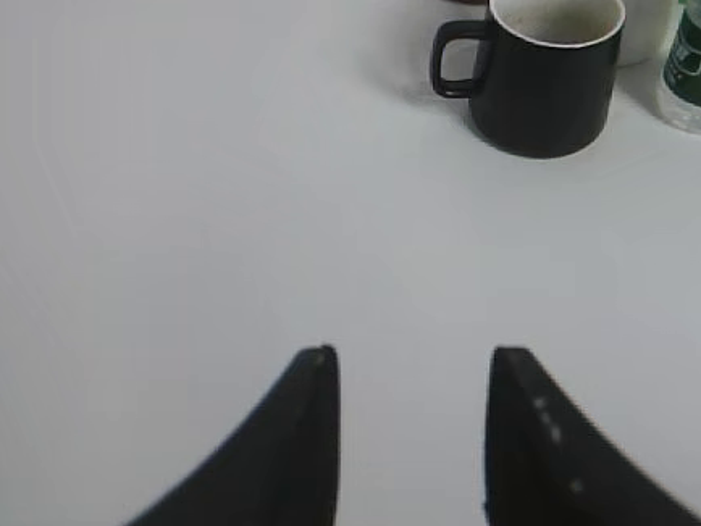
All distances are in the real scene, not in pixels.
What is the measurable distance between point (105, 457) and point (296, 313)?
0.360 feet

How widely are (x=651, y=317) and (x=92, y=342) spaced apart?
28.4cm

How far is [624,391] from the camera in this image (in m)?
0.38

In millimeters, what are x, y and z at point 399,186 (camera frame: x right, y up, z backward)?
(30, 46, -473)

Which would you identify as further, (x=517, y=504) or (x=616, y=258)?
(x=616, y=258)

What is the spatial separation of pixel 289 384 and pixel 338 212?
0.36 metres

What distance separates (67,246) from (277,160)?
0.13m

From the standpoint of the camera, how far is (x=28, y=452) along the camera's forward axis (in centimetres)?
37.4

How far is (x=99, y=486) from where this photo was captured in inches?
14.33

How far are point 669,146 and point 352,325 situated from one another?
0.24 m

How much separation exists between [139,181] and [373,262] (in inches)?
6.01

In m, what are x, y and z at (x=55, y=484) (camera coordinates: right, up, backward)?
(-0.127, -0.095, -0.365)

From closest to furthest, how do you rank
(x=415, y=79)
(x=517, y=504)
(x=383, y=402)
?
(x=517, y=504) < (x=383, y=402) < (x=415, y=79)

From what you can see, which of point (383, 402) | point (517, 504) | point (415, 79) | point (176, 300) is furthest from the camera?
point (415, 79)

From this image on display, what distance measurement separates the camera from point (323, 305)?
0.42 m

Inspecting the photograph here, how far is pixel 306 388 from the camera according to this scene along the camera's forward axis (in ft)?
0.35

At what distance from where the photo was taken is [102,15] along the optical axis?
58.9cm

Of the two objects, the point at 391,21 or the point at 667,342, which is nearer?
the point at 667,342

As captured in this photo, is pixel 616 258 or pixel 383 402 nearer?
pixel 383 402

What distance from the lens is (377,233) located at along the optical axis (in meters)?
0.45

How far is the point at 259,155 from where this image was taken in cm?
49.2

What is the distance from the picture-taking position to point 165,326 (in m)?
0.41

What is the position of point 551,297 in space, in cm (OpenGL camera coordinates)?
(10.7, -1.8, -42.0)
